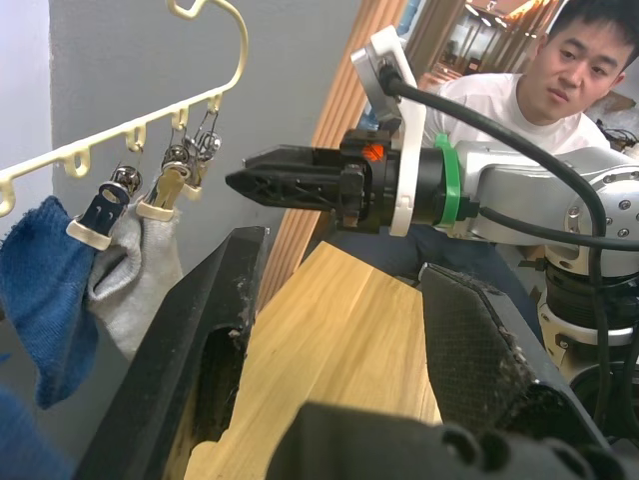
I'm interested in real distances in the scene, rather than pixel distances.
### Distance from pixel <553, 111> to pixel <627, 393>?
0.764m

### Is pixel <627, 393> at less than 0.6m from the camera?
yes

### Given pixel <336, 271> and pixel <403, 203>, return the one closer to the camera.
pixel <403, 203>

### I'd like the distance from the camera to pixel <553, 111>.
0.822m

### Camera-to-pixel <585, 282> range?
0.237m

